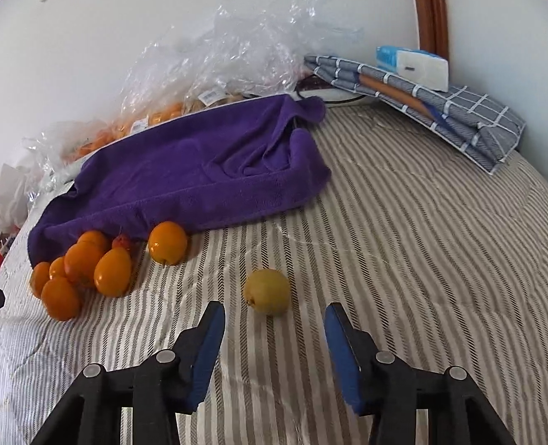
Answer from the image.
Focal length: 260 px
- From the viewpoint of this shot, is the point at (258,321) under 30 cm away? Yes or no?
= yes
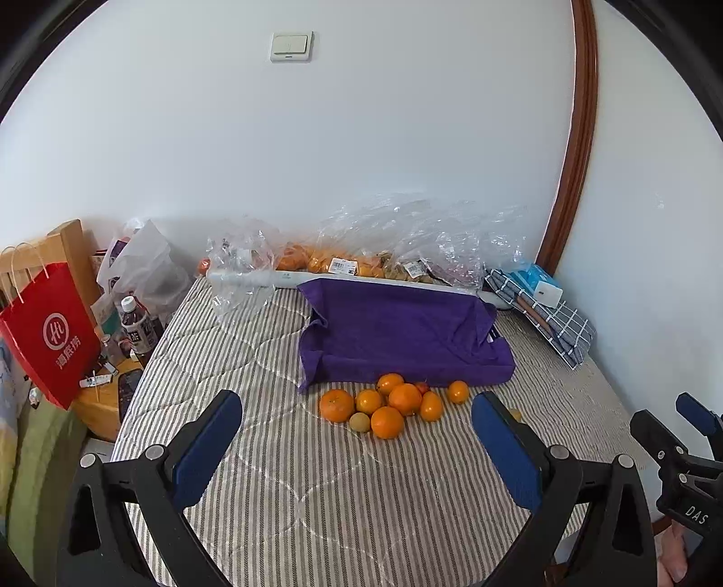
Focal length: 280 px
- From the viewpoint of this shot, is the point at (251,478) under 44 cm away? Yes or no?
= yes
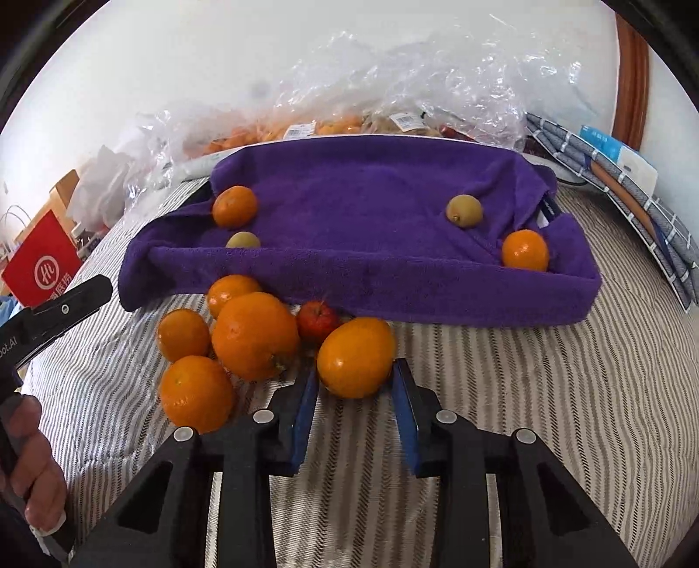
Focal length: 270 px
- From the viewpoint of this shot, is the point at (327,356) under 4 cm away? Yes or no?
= no
